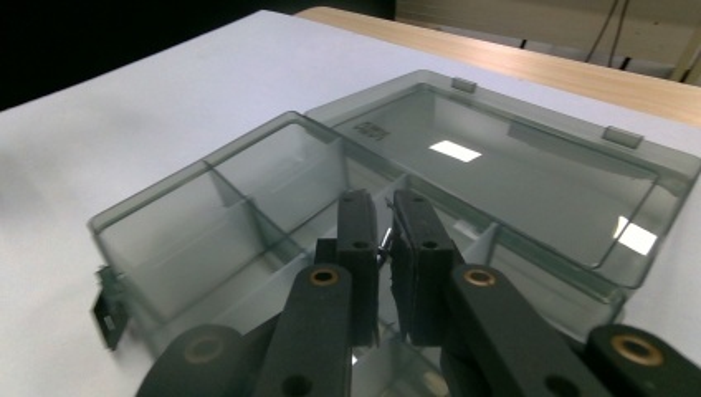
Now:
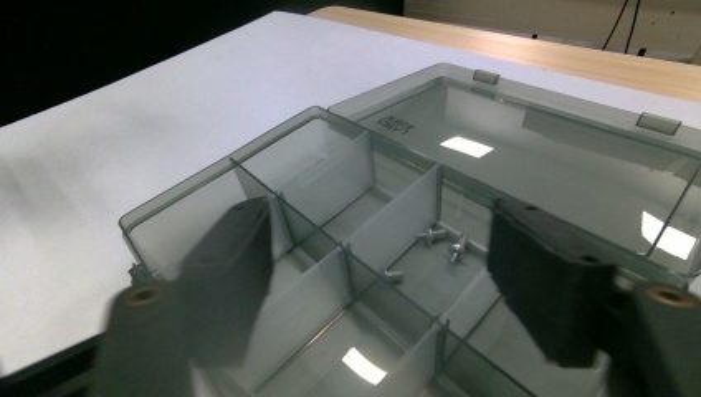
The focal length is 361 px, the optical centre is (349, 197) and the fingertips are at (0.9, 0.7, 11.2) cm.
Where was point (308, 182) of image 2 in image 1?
[279, 187]
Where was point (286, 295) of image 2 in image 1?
[252, 296]
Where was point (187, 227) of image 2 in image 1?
[161, 228]
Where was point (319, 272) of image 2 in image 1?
[284, 276]
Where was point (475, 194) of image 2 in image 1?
[441, 204]
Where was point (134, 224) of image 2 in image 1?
[105, 225]
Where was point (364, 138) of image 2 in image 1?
[337, 144]
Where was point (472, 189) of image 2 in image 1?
[438, 199]
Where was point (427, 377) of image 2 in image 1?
[385, 381]
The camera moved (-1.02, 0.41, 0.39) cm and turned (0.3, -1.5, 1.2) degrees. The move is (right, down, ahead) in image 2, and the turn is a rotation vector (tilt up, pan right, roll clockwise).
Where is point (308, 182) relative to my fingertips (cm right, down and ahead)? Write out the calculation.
Match in image 1: (279, 187)
Lens distortion: small
With the camera's turn undone = (279, 187) rotated by (-0.3, 1.5, -1.2) degrees = (289, 190)
Shift in x = 289 - 308 = -19 px
Pixels from centre = 289 - 349 = -60 px
Depth = (focal length × move right - pixels from centre × move ahead) / shift = (361 × (-1.02) - (-60) × 0.39) / (-19) = (-368.22 - (-23.4)) / (-19) = -344.82 / (-19) = 18.1 cm
Right of the camera = (x - centre x) × depth / focal length = (308 - 349) × 18.1 / 361 = -2.1 cm
Down from the camera = (y - centre y) × depth / focal length = (182 - 197) × 18.1 / 361 = -0.8 cm
From the fingertips = (right, down, depth) - fingertips = (-2.1, -0.8, 18.1) - (0.9, 0.7, 11.2) = (-3.0, -1.5, 6.9) cm
Between the fingers? no
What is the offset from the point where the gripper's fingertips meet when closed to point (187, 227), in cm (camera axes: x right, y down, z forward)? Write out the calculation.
Match in image 1: (161, 228)
Lens distortion: small, but the point shifts too little to triangulate reliably
Depth by eye ≈ 19.3 cm
Right of the camera = (x - centre x) × depth / focal length = (187 - 349) × 19.3 / 361 = -8.7 cm
Down from the camera = (y - centre y) × depth / focal length = (227 - 197) × 19.3 / 361 = 1.6 cm
From the fingertips = (right, down, depth) - fingertips = (-8.7, 1.6, 19.3) - (0.9, 0.7, 11.2) = (-9.6, 0.9, 8.1) cm
Between the fingers? no
